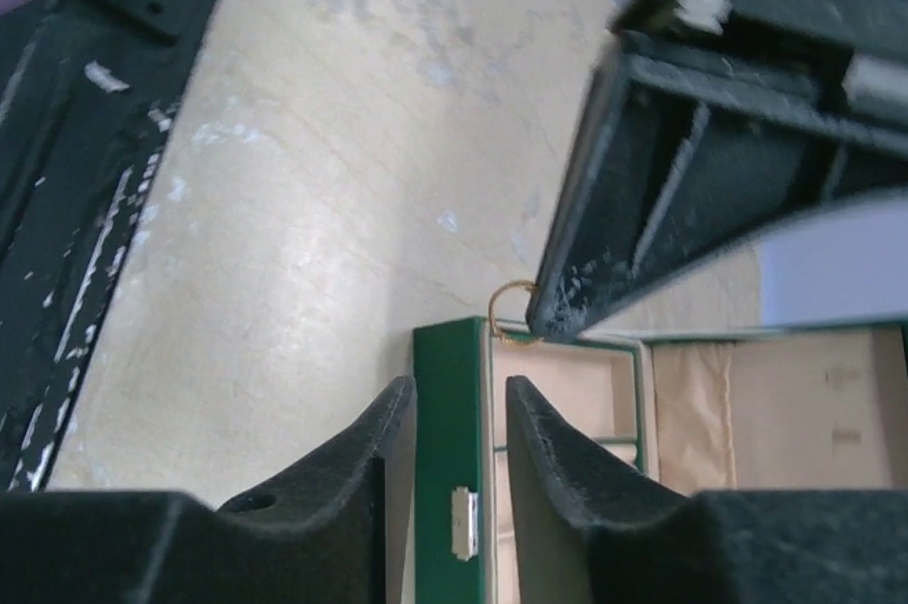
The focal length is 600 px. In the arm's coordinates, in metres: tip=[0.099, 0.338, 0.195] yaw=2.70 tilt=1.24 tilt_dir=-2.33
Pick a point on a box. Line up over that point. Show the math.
Box: at (758, 408)
Where the gripper would land: (199, 420)
Offset right in the image ≈ 0.335 m
Offset up in the image ≈ 0.016 m
Image right, in the arm's axes = (cos(yaw), sin(yaw)) = (cos(2.70), sin(2.70)) = (-0.904, 0.427)
Image up, in the arm's axes = (-sin(yaw), cos(yaw)) = (-0.427, -0.904)
Move = offset right × image right + offset up × image up = 0.335 × (-0.904, 0.427) + 0.016 × (-0.427, -0.904) = (-0.310, 0.129) m
Target = tip + move = (0.099, 0.338) + (-0.310, 0.129) = (-0.211, 0.467) m
Length of the move = √((-0.310)² + 0.129²) = 0.336 m
Lined up before moving (within 0.02 m)? 0.336 ≥ 0.02, so no
